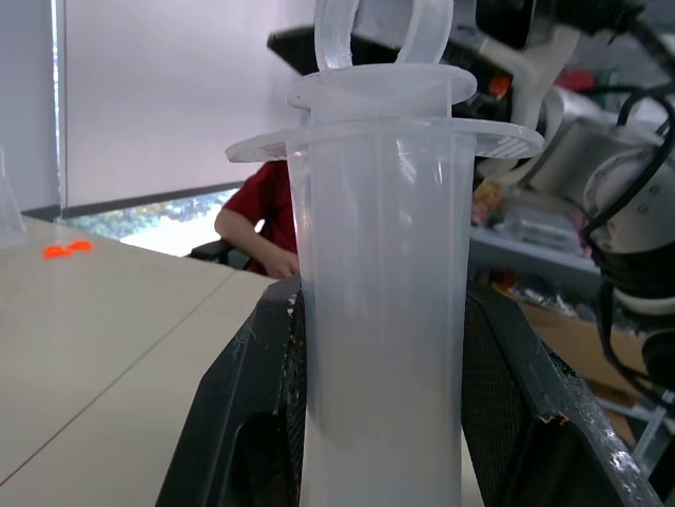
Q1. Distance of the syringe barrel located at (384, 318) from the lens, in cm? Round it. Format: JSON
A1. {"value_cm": 8}

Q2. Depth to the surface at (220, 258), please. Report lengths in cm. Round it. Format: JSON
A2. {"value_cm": 92}

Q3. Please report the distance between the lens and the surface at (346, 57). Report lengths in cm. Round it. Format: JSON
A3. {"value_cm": 9}

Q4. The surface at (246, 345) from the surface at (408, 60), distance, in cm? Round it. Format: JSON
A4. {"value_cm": 6}

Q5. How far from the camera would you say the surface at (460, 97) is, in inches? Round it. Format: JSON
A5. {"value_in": 3}

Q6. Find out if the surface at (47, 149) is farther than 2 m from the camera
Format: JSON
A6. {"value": false}

